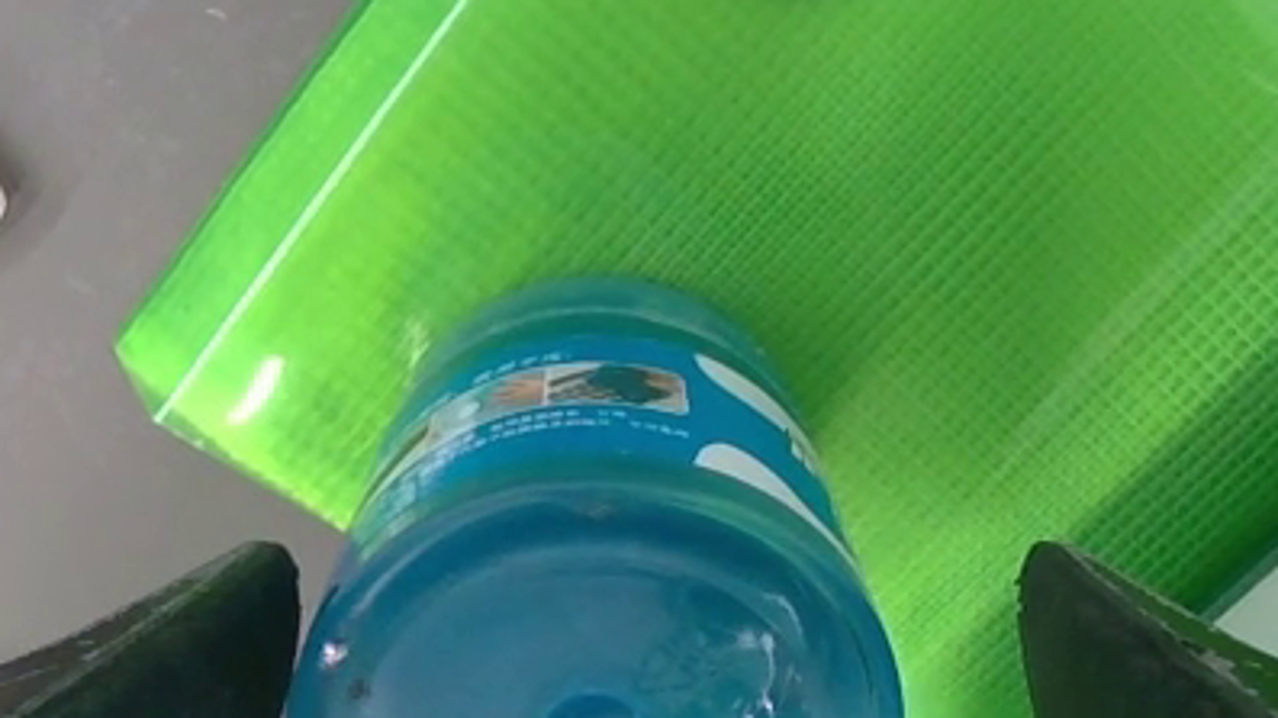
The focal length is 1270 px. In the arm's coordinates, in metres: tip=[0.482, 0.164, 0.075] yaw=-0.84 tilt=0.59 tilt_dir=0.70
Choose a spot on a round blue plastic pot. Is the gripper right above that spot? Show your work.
Round blue plastic pot: at (597, 706)
Spot straight below the gripper: (653, 580)
Gap right in the picture ~ -0.005 m
Gap up in the picture ~ -0.003 m
Picture right, in the arm's axes = (cos(yaw), sin(yaw)) = (cos(-0.84), sin(-0.84)) = (0.667, -0.745)
Picture up, in the arm's axes = (-sin(yaw), cos(yaw)) = (0.745, 0.667)
Move = gap right * picture right + gap up * picture up = -0.005 * (0.667, -0.745) + (-0.003) * (0.745, 0.667) = (-0.006, 0.002) m
Goal = tip + move = (0.482, 0.164) + (-0.006, 0.002) = (0.476, 0.166) m
Distance to move = sqrt((-0.006)**2 + 0.002**2) = 0.006 m
Lined up (within 0.02 m)? 0.006 < 0.02, so yes
